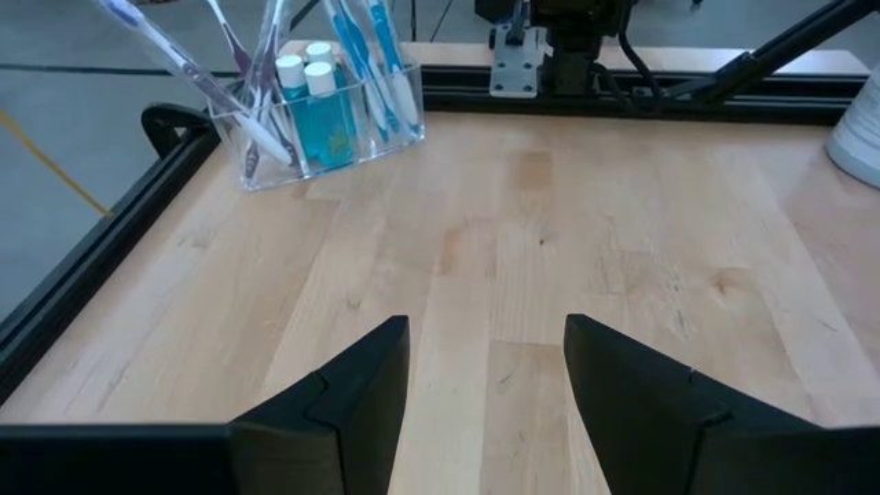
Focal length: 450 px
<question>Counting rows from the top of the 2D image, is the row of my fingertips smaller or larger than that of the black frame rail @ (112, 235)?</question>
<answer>The row number is larger for the fingertips.</answer>
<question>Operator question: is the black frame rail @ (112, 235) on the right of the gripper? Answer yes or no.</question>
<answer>no</answer>
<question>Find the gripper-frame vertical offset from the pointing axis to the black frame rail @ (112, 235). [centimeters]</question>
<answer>Shift 5.2 centimeters down.</answer>
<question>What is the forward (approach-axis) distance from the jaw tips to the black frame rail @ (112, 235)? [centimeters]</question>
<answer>Around 23.5 centimeters to go.</answer>
